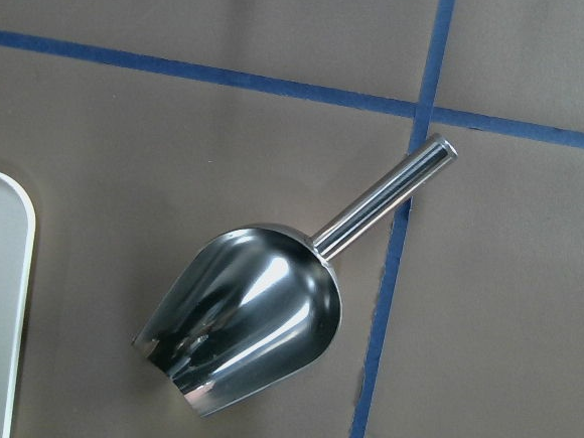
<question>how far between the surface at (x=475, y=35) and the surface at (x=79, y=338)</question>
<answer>0.340 m</answer>
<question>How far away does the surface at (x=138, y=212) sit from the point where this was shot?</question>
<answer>0.321 m</answer>
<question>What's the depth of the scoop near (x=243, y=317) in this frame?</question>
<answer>0.296 m</answer>
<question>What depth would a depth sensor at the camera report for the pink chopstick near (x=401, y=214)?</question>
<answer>pink chopstick not found</answer>
